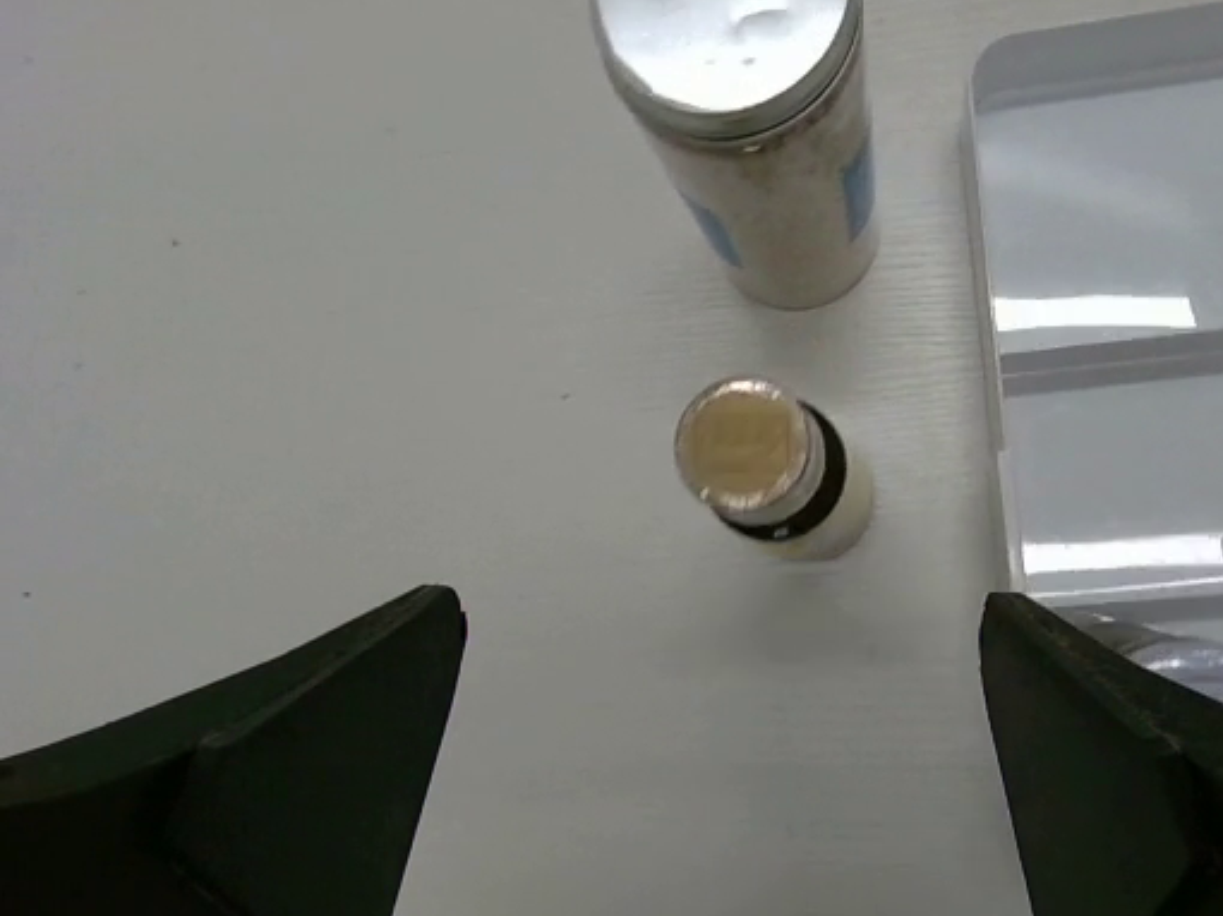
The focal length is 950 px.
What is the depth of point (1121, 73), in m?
0.323
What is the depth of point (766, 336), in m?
0.342
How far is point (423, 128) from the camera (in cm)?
36.9
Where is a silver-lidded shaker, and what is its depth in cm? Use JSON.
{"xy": [727, 22], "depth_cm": 19.7}
